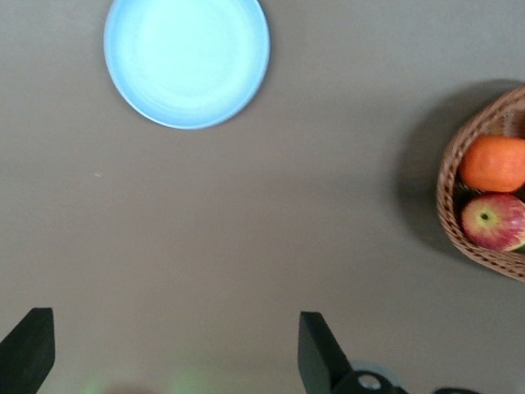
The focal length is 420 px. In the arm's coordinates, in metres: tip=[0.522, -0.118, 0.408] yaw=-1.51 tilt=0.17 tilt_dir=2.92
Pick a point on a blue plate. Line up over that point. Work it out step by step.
Blue plate: pixel (187, 43)
Spot straight below the gripper: (210, 146)
Error right in the image ≈ -0.026 m
Error up in the image ≈ 0.134 m
Image right, in the arm's axes = (cos(yaw), sin(yaw)) = (cos(-1.51), sin(-1.51)) = (0.061, -0.998)
Image up, in the arm's axes = (-sin(yaw), cos(yaw)) = (0.998, 0.061)
Move = error right × image right + error up × image up = -0.026 × (0.061, -0.998) + 0.134 × (0.998, 0.061) = (0.132, 0.034) m
New position = tip + move = (0.522, -0.118) + (0.132, 0.034) = (0.654, -0.084) m
Distance to move = √(0.132² + 0.034²) = 0.136 m
Already lined up (within 0.02 m)? 0.136 ≥ 0.02, so no
